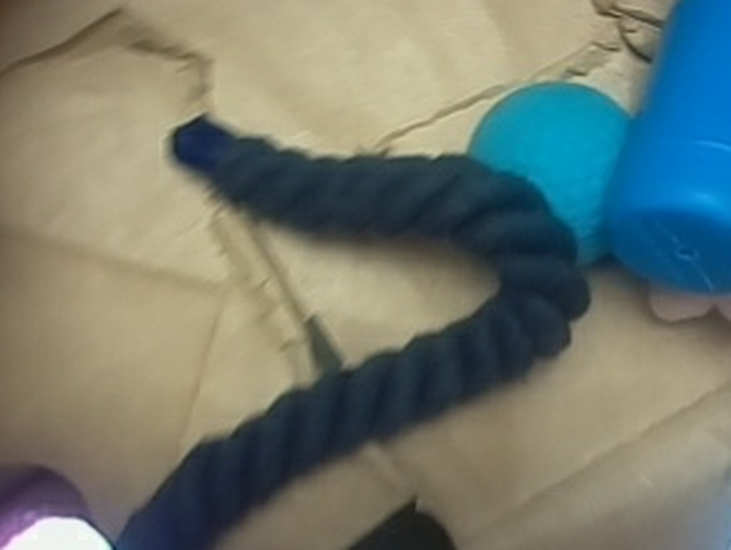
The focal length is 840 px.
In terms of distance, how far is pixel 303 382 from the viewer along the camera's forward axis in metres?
0.194

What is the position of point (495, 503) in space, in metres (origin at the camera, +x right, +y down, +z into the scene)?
(0.030, 0.052, 0.192)

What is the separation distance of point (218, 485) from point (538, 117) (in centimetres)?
10.5

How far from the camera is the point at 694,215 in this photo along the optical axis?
142 mm

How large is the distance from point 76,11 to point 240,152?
0.188 feet

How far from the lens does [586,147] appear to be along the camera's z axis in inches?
6.49

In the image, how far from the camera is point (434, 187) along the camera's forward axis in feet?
0.525

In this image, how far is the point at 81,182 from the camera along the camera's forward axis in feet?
0.651

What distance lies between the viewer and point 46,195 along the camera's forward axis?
0.651 feet

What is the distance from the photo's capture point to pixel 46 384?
0.646 ft

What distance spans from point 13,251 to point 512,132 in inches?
4.70

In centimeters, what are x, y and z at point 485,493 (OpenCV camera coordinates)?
(2.7, 5.0, 19.2)

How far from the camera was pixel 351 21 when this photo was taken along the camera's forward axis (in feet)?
0.659

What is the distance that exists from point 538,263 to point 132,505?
0.109 meters

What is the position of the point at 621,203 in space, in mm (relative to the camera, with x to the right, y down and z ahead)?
(47, -13, 150)

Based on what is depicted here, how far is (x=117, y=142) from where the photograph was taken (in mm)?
198

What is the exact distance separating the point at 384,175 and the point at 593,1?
0.079 m

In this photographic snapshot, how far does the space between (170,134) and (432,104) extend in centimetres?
6.3
